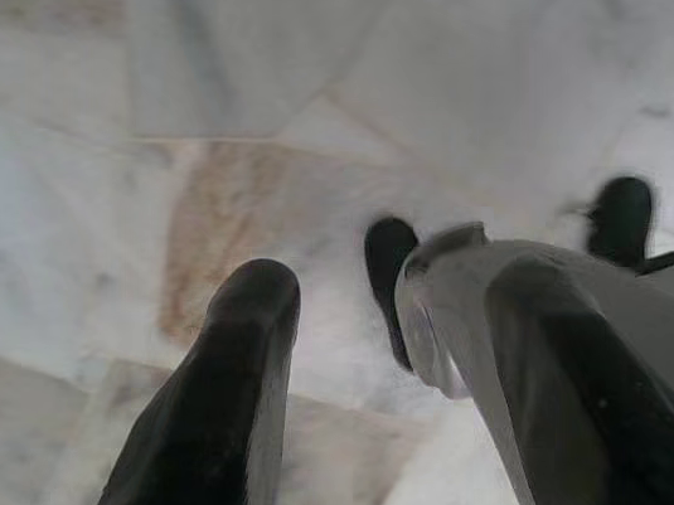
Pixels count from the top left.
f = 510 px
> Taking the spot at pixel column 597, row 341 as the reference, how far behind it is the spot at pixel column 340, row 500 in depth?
roughly 60.1 centimeters
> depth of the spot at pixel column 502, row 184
roughly 58.8 centimeters
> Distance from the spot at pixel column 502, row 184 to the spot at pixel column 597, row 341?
roughly 54.9 centimeters
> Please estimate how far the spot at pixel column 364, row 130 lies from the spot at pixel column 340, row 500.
roughly 48.3 centimeters
